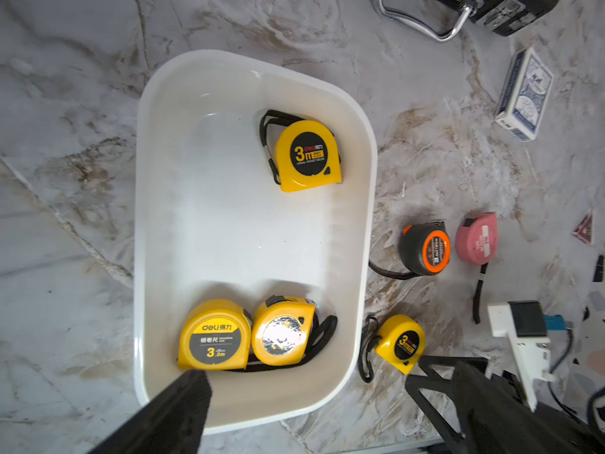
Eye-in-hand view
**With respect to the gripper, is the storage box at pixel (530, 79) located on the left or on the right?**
right

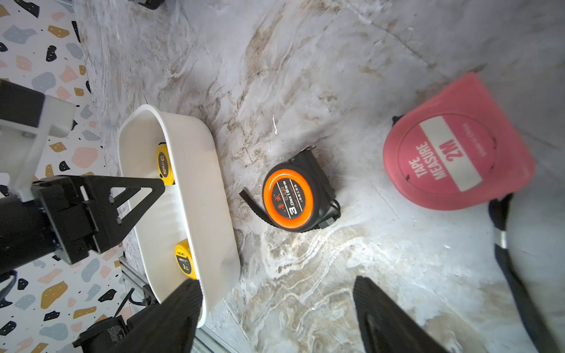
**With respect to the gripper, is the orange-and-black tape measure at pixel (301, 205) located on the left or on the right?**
right

